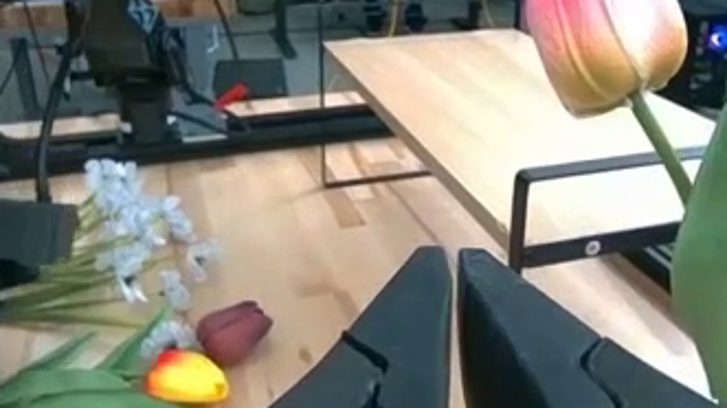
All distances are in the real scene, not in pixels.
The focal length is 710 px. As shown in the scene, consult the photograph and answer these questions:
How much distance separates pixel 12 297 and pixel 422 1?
4.15m

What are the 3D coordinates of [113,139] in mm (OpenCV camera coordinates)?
(-271, -71, 784)

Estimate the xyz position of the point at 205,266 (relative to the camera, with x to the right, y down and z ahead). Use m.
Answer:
(-0.126, 0.049, 0.582)

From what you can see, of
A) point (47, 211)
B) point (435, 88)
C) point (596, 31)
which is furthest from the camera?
point (435, 88)

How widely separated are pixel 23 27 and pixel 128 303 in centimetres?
122.4

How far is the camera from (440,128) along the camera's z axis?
1.476 ft

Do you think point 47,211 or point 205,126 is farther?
point 205,126

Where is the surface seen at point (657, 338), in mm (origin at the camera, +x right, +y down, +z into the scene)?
(203, 93, 486)

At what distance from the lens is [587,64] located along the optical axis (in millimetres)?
170

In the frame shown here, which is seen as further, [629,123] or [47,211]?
[629,123]

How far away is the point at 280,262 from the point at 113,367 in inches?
6.40

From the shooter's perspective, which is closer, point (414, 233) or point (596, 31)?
point (596, 31)

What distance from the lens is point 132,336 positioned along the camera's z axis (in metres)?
0.49

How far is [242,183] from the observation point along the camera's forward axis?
723mm

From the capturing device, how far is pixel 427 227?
63.7 cm

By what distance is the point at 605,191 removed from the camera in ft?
1.14

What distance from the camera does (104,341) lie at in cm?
49.6

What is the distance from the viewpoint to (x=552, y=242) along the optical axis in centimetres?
31.2

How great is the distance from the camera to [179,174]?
2.447 ft

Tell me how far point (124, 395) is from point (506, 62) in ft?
1.25

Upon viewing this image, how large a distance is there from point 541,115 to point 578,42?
312 millimetres

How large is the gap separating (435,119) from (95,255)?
0.30 m

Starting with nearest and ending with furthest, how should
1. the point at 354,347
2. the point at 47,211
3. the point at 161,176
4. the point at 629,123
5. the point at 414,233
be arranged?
the point at 354,347 → the point at 47,211 → the point at 629,123 → the point at 414,233 → the point at 161,176
